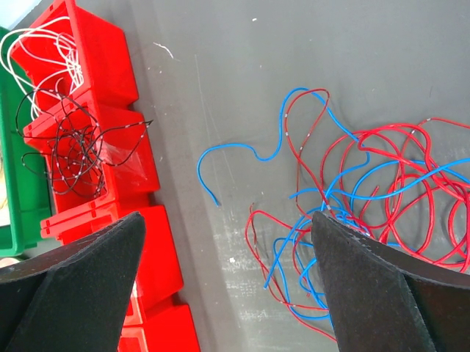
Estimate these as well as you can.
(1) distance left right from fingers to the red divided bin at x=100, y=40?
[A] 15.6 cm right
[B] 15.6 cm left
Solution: [B]
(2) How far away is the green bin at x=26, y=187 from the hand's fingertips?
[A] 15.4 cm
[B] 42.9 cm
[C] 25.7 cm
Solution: [B]
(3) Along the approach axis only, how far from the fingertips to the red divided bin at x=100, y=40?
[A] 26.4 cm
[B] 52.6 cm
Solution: [A]
